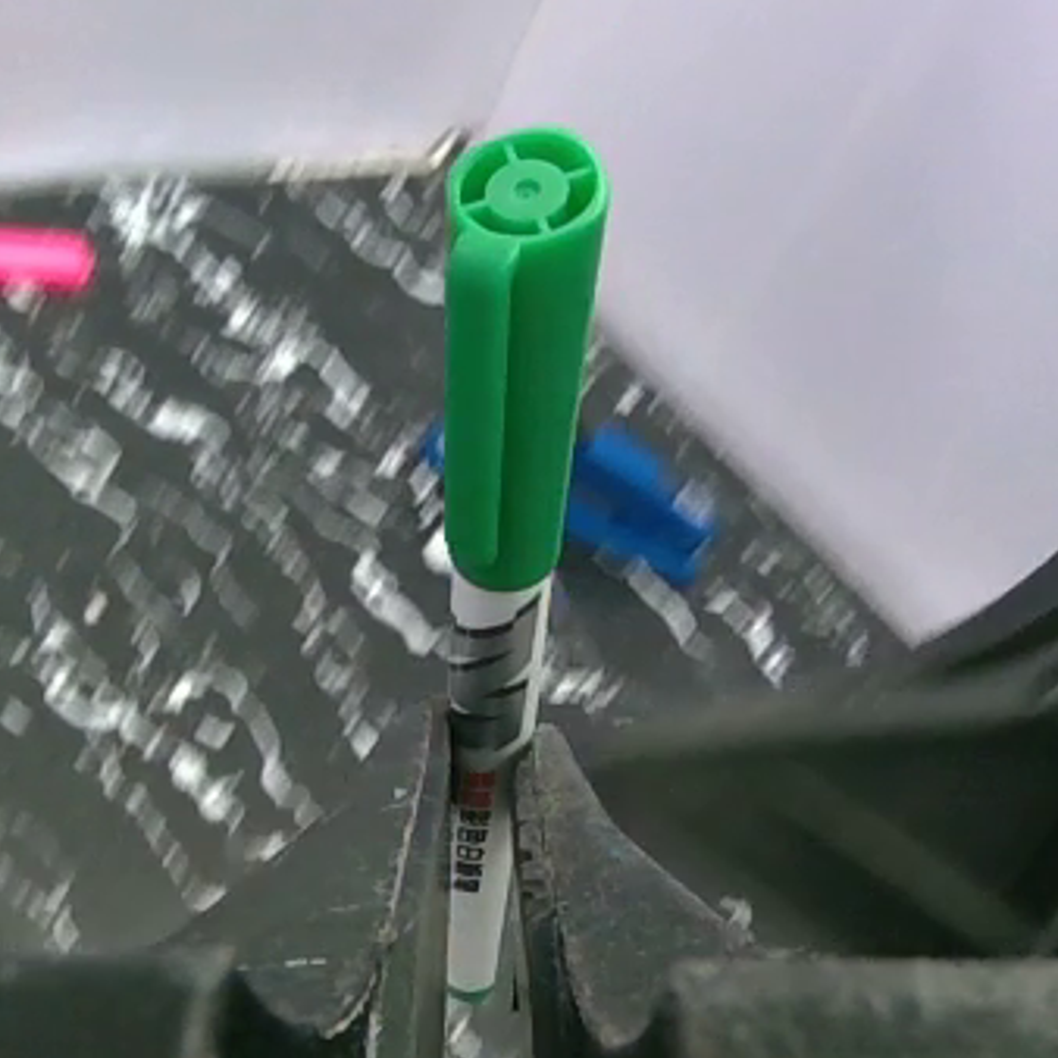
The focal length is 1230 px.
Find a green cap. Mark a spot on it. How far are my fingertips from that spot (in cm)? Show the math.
Where the fingertips would meet: pixel (482, 755), depth ≈ 14.9 cm
Green cap: pixel (530, 192), depth ≈ 9.1 cm
Ahead = object depth − fingertip depth = 9.1 − 14.9 = -5.8 cm
Right of the fingertips ≈ 0.4 cm
Down from the fingertips ≈ -4.9 cm
Distance = √(ahead² + right² + down²) = √((-5.8)² + 0.4² + (-4.9)²) = 7.6 cm
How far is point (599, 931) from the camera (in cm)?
8.5
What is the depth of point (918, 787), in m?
0.208
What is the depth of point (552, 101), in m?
0.815
